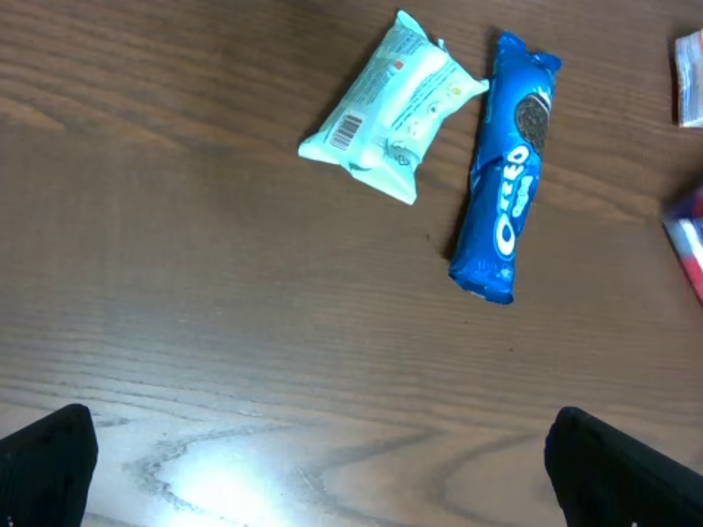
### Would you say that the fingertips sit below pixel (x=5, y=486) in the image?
Nope.

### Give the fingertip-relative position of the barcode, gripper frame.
You'd move 1.5 centimeters right, 1.1 centimeters up and 24.5 centimeters forward.

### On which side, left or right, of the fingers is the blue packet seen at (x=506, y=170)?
From what I can see, right.

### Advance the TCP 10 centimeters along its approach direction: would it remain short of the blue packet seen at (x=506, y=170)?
Yep

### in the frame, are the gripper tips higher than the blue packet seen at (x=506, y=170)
Nope.

